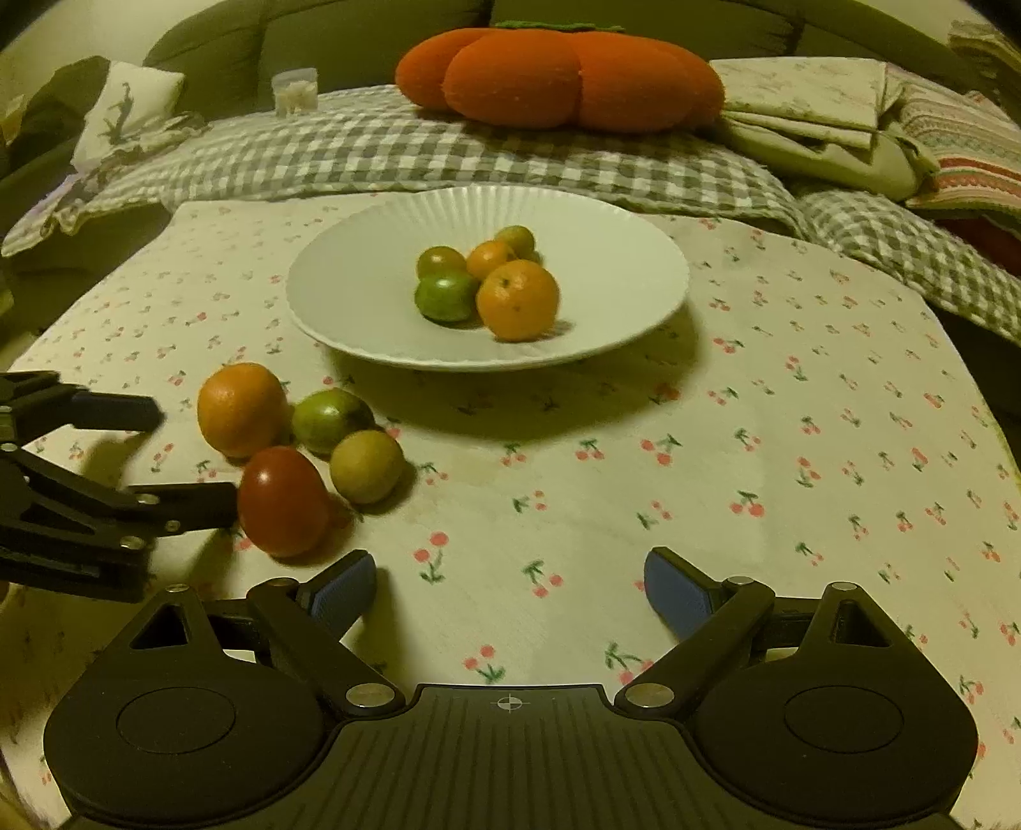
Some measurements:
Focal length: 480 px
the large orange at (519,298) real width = 3.6 cm.
